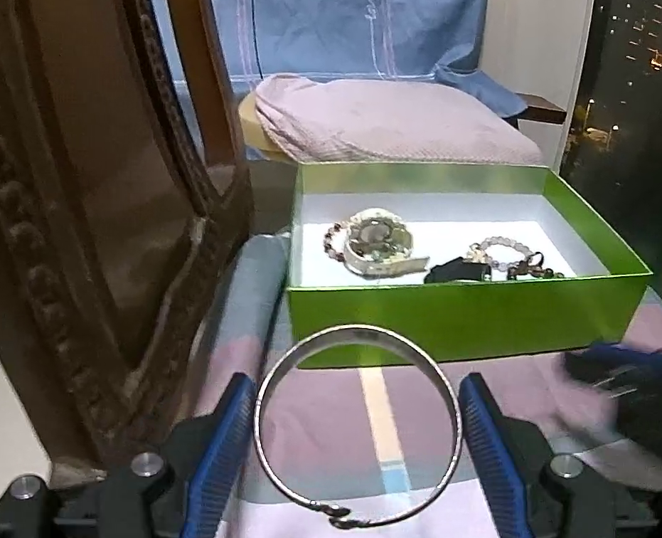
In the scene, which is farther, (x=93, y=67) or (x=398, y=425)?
(x=398, y=425)

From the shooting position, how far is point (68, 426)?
127 millimetres

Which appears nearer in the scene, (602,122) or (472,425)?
(472,425)

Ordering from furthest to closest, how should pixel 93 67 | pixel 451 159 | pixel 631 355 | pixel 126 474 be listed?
pixel 451 159 > pixel 631 355 > pixel 93 67 > pixel 126 474

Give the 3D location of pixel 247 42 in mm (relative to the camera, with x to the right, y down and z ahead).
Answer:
(-200, -523, 903)

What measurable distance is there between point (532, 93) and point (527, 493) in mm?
1284

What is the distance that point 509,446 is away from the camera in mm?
81

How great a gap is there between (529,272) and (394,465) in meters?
0.24

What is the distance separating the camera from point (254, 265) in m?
0.35

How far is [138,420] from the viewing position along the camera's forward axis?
16.4 cm

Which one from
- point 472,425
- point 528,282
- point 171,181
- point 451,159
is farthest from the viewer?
point 451,159

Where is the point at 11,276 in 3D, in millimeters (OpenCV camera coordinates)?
(-100, 2, 109)

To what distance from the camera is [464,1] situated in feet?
2.95

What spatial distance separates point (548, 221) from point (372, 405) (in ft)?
0.98

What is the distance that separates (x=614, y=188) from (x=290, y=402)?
1151mm

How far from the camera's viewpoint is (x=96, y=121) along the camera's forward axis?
16.1 cm

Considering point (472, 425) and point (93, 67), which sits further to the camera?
point (93, 67)

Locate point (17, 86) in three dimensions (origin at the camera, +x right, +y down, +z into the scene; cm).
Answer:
(-10.5, -6.0, 10.7)

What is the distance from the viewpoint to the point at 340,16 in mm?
925

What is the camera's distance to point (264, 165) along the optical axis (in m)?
0.53

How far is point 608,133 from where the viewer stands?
40.21 inches

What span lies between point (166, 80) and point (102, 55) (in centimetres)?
6.3

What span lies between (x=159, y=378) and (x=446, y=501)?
0.555 ft
